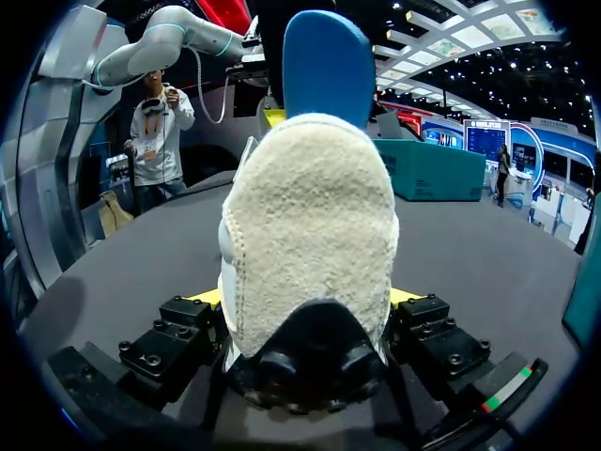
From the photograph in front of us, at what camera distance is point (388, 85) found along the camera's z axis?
5023mm

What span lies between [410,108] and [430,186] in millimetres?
6744

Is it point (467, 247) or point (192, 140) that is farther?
point (192, 140)

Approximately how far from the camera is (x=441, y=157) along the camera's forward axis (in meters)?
0.374

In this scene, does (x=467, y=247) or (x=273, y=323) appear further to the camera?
(x=467, y=247)

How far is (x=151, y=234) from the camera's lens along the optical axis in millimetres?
253

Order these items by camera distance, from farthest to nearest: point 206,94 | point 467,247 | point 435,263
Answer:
point 206,94
point 467,247
point 435,263

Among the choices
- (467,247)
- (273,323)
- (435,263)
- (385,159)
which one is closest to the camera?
(273,323)

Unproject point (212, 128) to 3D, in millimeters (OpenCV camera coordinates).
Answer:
(-1228, -1174, 2268)

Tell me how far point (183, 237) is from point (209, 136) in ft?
8.391

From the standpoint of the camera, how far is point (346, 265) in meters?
0.056

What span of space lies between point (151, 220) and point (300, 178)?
40.1 centimetres

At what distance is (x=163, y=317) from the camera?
2.39 inches

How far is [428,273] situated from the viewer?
16.9 cm

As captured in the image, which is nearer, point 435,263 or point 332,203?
point 332,203

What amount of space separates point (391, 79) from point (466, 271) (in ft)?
23.305

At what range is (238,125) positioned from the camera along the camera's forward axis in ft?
7.524

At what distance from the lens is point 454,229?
263mm

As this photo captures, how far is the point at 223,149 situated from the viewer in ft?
7.703

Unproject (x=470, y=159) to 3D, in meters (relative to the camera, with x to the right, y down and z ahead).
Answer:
(0.444, -0.153, 0.378)

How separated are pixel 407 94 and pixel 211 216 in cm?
716.2

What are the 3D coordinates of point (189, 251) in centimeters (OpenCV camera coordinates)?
(-14.3, 4.3, 21.5)

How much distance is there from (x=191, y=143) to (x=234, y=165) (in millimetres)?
742
